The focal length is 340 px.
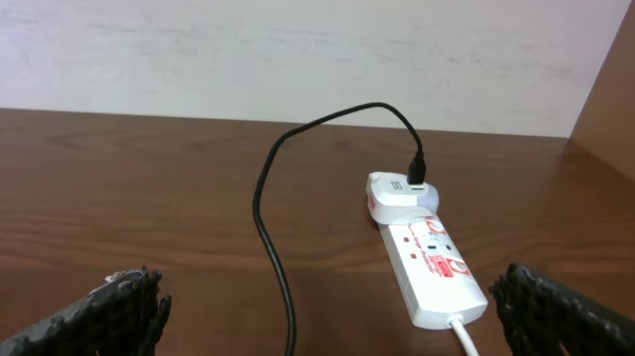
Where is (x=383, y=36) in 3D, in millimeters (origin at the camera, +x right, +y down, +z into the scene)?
(107, -230, 550)

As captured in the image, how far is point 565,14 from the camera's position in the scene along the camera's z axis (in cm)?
54.9

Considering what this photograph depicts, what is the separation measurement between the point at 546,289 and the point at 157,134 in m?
0.564

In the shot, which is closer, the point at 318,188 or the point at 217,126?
the point at 318,188

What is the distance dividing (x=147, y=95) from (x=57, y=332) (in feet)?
1.933

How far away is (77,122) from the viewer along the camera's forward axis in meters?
0.558

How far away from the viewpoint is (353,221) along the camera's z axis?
38.9cm

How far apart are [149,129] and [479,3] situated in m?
0.566

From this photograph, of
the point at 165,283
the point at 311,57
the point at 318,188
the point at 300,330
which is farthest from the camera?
the point at 311,57

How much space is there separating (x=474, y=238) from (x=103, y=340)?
37.8 centimetres

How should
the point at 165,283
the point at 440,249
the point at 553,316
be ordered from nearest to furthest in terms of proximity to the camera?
the point at 553,316 → the point at 165,283 → the point at 440,249

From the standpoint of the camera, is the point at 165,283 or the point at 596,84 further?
the point at 596,84

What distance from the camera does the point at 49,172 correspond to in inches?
17.00

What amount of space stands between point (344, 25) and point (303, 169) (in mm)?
244

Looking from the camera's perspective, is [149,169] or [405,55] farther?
[405,55]

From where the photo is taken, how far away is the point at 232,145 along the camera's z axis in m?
0.527

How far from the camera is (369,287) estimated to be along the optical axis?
0.310 metres

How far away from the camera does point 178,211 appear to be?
384 millimetres

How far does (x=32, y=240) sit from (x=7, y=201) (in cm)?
8.8

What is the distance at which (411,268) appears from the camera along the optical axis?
0.990 feet

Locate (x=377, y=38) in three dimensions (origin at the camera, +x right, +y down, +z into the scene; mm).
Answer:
(97, -227, 552)

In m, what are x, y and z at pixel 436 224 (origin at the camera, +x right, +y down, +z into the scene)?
(0.122, 0.048, 0.351)

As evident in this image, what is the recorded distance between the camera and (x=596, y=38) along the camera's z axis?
0.572 meters
